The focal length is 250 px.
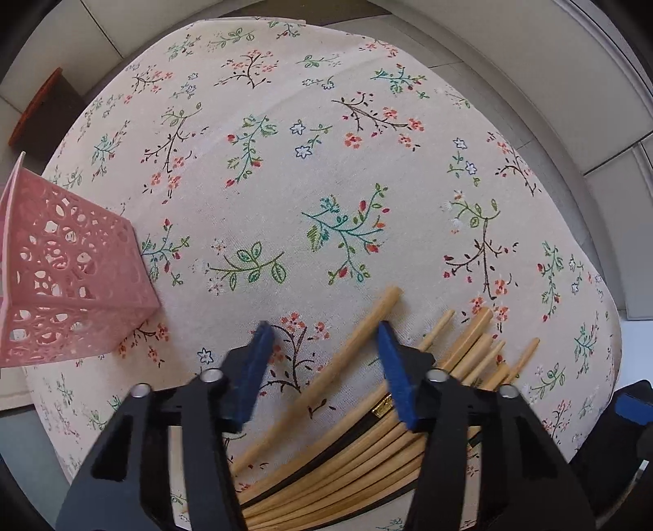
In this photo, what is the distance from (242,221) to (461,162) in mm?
135

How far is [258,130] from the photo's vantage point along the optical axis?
136 millimetres

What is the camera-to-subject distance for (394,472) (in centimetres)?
10.6

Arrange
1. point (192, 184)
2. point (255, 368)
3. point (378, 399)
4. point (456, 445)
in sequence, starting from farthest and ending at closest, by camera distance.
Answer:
1. point (192, 184)
2. point (378, 399)
3. point (255, 368)
4. point (456, 445)

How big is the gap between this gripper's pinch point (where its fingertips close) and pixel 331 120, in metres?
0.125

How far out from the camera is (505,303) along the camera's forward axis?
12.0cm

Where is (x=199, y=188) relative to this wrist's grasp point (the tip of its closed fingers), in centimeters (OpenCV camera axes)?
(-7.6, -8.1, 0.2)

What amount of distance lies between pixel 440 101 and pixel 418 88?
1.9cm

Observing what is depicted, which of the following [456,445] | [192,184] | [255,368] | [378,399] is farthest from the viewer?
[192,184]

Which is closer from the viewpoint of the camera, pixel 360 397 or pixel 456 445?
pixel 456 445

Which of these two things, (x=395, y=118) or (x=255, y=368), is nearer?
(x=255, y=368)

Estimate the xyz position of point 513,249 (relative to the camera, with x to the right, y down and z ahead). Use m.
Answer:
(0.115, -0.011, 0.123)

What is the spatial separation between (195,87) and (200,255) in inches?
5.65

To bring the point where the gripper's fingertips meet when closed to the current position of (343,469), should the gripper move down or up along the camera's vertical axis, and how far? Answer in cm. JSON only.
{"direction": "down", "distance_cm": 7.8}

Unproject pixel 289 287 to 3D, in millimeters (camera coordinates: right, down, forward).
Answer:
(-18, 10, 124)

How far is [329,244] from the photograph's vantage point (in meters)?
0.126

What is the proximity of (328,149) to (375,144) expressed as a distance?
1.09 inches

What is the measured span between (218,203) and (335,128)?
3.19 inches

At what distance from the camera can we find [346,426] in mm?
109

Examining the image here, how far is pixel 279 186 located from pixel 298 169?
1.4cm

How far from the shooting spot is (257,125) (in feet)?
0.449

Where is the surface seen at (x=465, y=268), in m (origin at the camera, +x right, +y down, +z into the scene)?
(0.076, 0.001, 0.123)

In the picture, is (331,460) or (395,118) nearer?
(331,460)

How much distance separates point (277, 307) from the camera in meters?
0.122

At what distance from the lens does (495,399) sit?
64mm

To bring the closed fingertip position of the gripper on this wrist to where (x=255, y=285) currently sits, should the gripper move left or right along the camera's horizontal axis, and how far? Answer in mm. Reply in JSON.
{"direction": "left", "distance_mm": 36}

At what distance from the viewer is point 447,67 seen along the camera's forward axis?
450 millimetres
